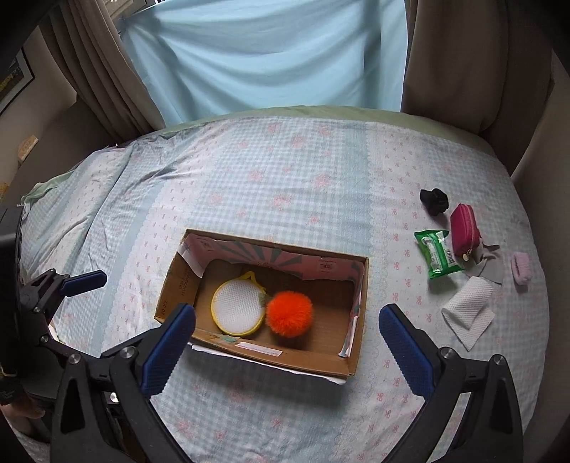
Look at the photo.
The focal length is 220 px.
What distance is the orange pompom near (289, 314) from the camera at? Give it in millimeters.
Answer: 320 millimeters
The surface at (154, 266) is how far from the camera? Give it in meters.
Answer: 0.466 meters
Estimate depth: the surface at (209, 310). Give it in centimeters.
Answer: 39.0 centimeters
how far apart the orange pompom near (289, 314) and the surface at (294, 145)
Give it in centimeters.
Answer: 44.9 centimeters
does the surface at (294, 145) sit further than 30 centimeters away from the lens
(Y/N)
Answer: Y
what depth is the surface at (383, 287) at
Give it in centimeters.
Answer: 36.3 centimeters
